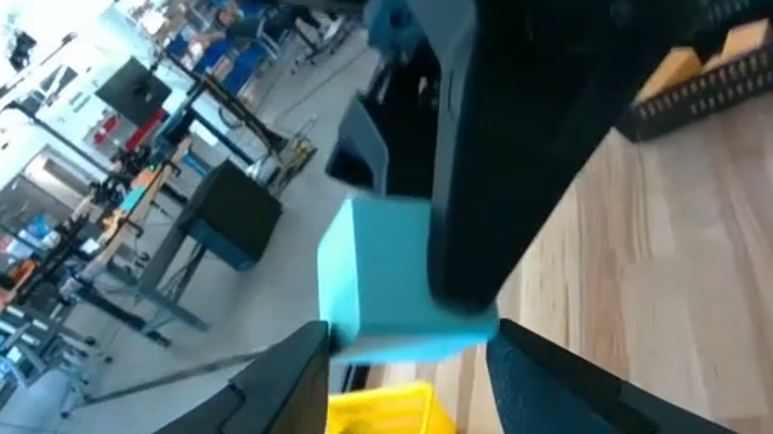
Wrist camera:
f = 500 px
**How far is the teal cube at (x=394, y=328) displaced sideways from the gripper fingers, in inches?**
Left 0.2 inches.

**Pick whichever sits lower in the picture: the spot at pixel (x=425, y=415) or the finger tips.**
The spot at pixel (x=425, y=415).

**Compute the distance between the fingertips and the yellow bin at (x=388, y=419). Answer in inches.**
Around 15.2 inches.

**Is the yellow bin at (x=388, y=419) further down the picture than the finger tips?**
Yes.

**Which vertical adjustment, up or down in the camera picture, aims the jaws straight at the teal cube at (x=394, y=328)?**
Up.

